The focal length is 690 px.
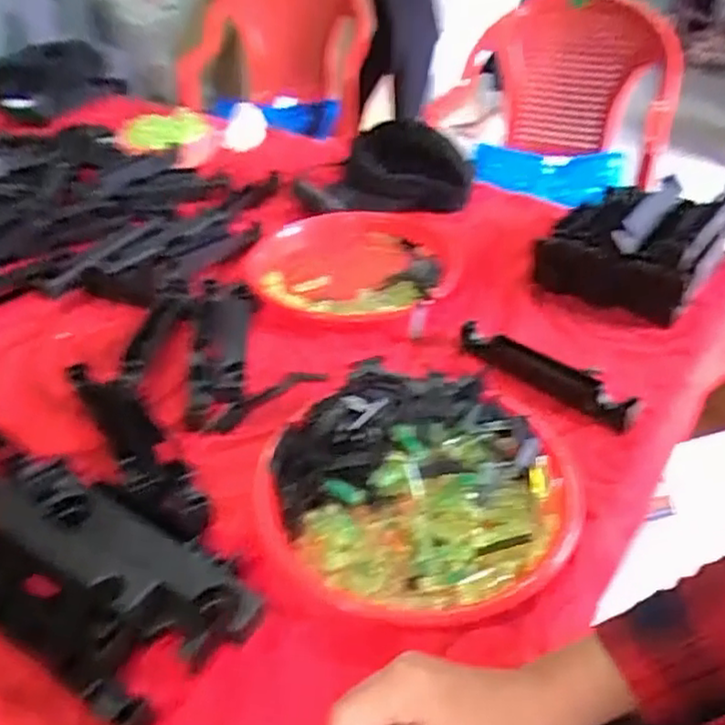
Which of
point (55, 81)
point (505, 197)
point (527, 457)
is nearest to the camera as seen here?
point (527, 457)

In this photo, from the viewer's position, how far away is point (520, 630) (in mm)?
487

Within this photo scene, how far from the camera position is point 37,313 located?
30.69 inches

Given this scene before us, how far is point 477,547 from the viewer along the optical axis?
0.522 m

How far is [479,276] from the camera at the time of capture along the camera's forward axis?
34.45 inches

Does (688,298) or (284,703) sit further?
(688,298)

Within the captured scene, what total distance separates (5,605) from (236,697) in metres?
0.182

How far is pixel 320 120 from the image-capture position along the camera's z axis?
214.0cm

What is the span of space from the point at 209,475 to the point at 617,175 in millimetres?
1454

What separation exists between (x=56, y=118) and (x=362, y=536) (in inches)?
43.99

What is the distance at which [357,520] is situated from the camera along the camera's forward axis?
54.7 centimetres

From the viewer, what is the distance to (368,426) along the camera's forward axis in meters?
0.579

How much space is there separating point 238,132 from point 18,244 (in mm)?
473

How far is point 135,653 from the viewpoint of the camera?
466 millimetres

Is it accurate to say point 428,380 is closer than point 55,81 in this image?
Yes

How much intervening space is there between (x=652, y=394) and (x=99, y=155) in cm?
89.4

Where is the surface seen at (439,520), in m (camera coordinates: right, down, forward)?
(0.061, 0.124, 0.542)

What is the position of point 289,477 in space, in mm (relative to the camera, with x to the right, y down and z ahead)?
(-60, 94, 567)

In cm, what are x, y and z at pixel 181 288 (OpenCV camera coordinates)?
(-20.2, -8.3, 76.5)

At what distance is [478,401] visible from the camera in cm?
63.0

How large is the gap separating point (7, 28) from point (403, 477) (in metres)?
2.368

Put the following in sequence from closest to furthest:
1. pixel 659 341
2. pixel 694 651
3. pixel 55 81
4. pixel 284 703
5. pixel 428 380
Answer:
pixel 694 651 < pixel 284 703 < pixel 428 380 < pixel 659 341 < pixel 55 81

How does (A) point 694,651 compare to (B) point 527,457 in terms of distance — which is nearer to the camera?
(A) point 694,651
